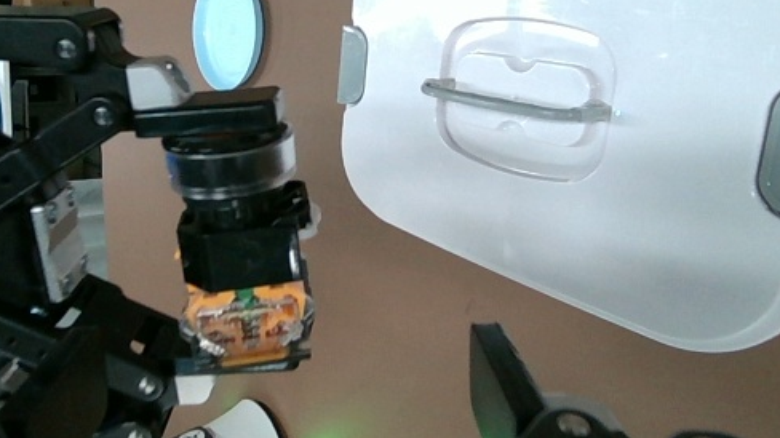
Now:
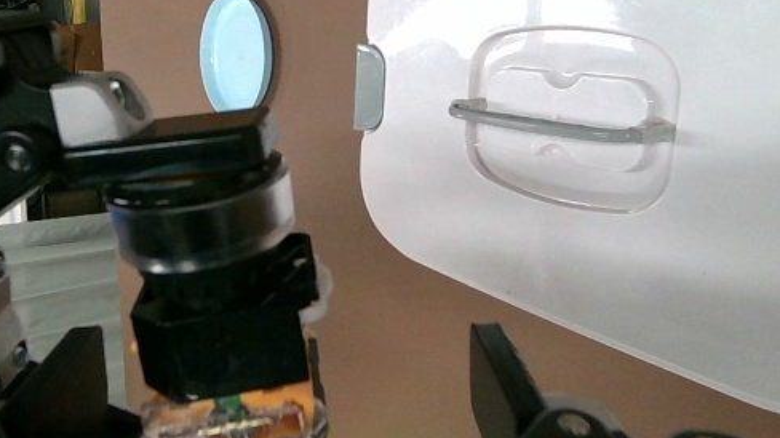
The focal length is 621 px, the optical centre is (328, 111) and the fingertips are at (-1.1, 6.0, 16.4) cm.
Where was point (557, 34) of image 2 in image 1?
[518, 24]
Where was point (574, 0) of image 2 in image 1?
out of view
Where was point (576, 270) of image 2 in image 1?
[522, 229]
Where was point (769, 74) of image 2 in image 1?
[687, 66]
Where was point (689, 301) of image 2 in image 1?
[615, 256]
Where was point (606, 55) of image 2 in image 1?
[558, 44]
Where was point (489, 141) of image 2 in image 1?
[456, 116]
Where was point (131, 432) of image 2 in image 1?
[165, 323]
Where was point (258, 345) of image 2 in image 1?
[268, 255]
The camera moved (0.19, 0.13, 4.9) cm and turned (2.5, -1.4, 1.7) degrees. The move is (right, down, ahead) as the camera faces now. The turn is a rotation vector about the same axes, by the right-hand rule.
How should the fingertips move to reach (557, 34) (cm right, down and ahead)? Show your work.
Same point in image 1: (518, 24)
Lens distortion: small
With the camera's turn undone = (518, 24) rotated by (-2.5, 1.4, -1.7) degrees = (531, 45)
Shift in x = 531 - 557 = -26 px
Pixels from centre = 531 - 328 = 203 px
Depth = (focal length * move right - pixels from centre * move ahead) / shift = (621 * 0.19 - 203 * 4.9) / (-26) = (117.99 - 994.7) / (-26) = -876.71 / (-26) = 33.7 cm
Right of the camera = (x - centre x) * depth / focal length = (557 - 328) * 33.7 / 621 = 12.4 cm
Down from the camera = (y - centre y) * depth / focal length = (34 - 111) * 33.7 / 621 = -4.2 cm
Offset = (right, down, depth) - fingertips = (12.4, -4.2, 33.7) - (-1.1, 6.0, 16.4) = (13.5, -10.2, 17.3) cm
Would the fingertips close on that exact spot? no
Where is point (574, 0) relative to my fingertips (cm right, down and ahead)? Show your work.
Same point in image 1: out of view, so can't triangulate
Estimated depth ~ 32.9 cm
Right of the camera = (x - centre x) * depth / focal length = (574 - 328) * 32.9 / 621 = 13.0 cm
Down from the camera = (y - centre y) * depth / focal length = (0 - 111) * 32.9 / 621 = -5.9 cm
Offset = (right, down, depth) - fingertips = (13.0, -5.9, 32.9) - (-1.1, 6.0, 16.4) = (14.1, -11.9, 16.5) cm
Would the fingertips close on that exact spot? no
